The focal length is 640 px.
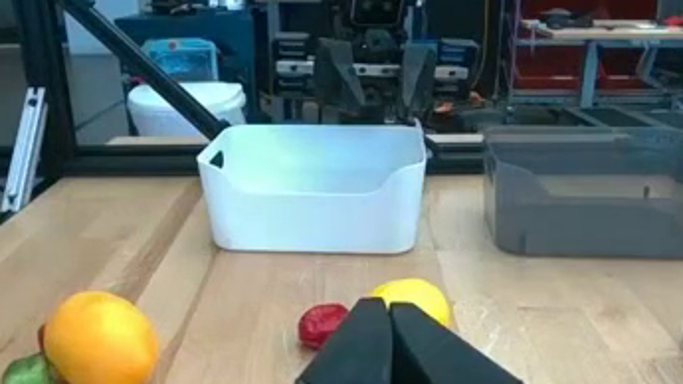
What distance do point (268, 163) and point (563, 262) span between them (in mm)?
298

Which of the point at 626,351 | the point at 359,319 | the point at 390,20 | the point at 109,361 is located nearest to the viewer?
the point at 359,319

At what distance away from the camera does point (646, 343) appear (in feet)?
1.39

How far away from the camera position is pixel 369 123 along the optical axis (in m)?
0.66

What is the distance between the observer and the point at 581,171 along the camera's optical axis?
66.3 centimetres

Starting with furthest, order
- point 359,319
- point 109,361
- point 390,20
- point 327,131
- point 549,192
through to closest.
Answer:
point 327,131 > point 390,20 > point 549,192 > point 109,361 > point 359,319

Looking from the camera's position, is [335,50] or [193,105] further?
[193,105]

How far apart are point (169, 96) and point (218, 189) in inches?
9.79

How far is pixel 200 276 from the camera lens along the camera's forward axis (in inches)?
20.41

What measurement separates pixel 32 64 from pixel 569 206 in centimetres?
57.7

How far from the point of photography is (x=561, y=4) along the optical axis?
12.922ft

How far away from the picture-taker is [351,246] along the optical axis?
1.799ft

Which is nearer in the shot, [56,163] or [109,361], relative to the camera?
[109,361]

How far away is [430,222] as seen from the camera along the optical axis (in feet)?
2.03

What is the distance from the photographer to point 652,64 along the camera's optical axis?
3.57m

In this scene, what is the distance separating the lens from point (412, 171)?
1.727ft

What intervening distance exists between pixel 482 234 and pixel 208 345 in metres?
0.28

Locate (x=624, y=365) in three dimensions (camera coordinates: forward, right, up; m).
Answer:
(0.401, 0.177, -0.109)

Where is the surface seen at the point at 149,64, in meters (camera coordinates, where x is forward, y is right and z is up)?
(0.735, -0.219, 0.145)

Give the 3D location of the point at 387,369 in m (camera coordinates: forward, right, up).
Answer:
(0.079, 0.006, -0.022)

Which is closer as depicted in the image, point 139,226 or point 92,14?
point 139,226

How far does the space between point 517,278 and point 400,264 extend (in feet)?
0.31

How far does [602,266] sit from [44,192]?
573 mm
